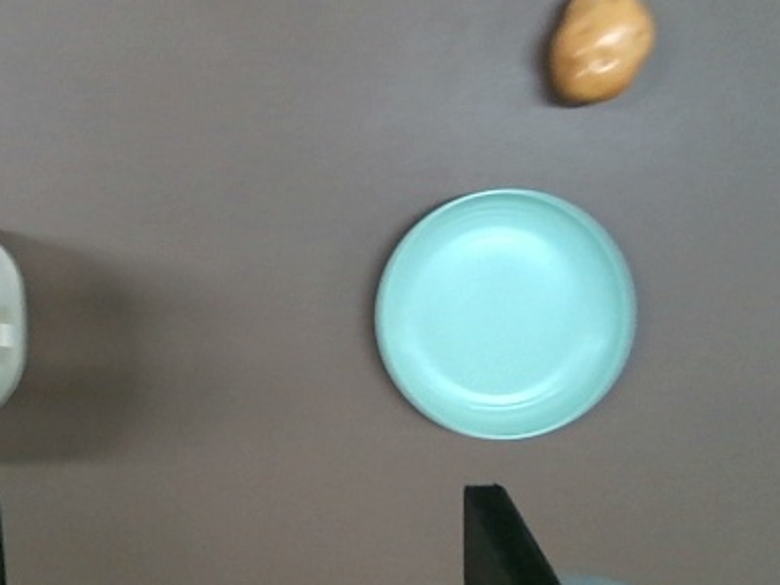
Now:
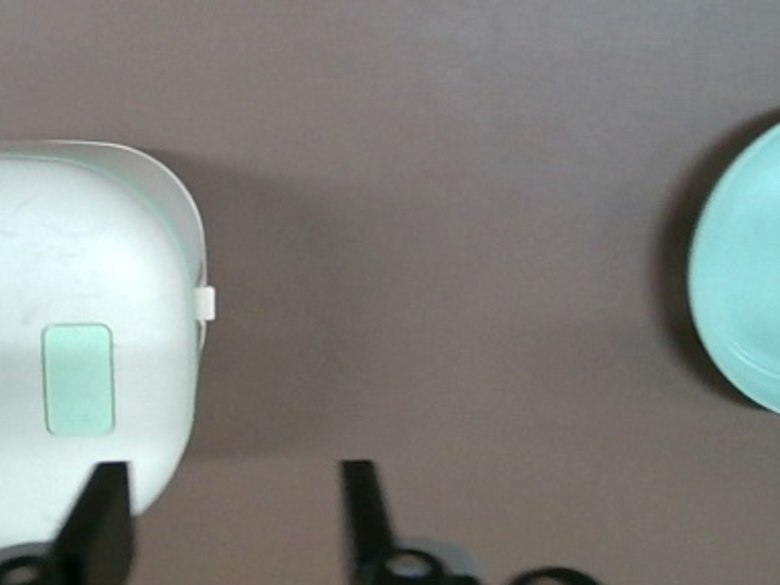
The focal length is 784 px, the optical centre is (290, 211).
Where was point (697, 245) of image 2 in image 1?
[382, 300]
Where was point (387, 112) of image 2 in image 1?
[160, 202]
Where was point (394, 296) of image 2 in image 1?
[169, 338]
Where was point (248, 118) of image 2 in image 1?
[61, 207]
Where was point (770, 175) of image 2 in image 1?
[442, 248]
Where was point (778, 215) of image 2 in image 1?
[452, 278]
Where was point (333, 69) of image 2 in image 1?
[120, 172]
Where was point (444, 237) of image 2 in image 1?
[204, 294]
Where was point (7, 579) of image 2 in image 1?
on the gripper
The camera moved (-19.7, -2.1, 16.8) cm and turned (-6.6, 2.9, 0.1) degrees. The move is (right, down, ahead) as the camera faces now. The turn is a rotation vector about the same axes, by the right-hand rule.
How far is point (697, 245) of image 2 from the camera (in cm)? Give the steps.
Match in image 1: (382, 300)
Lens distortion: small
Without the rotation = (382, 300) rotated by (6.6, -2.9, -0.1) degrees = (342, 209)
Shift in x = 342 - 697 = -355 px
Pixels from centre = 342 - 290 = 52 px
Depth = (focal length × move right - pixels from centre × move ahead) / shift = (784 × (-19.7) - 52 × 16.8) / (-355) = (-15444.8 - 873.6) / (-355) = -16318.4 / (-355) = 46.0 cm
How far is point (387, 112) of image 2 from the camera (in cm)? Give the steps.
Match in image 1: (160, 202)
Lens distortion: small
Without the rotation = (160, 202) rotated by (6.6, -2.9, -0.1) degrees = (117, 111)
Shift in x = 117 - 387 = -270 px
Pixels from centre = 117 - 290 = -173 px
Depth = (focal length × move right - pixels from centre × move ahead) / shift = (784 × (-19.7) - (-173) × 16.8) / (-270) = (-15444.8 - (-2906.4)) / (-270) = -12538.4 / (-270) = 46.4 cm
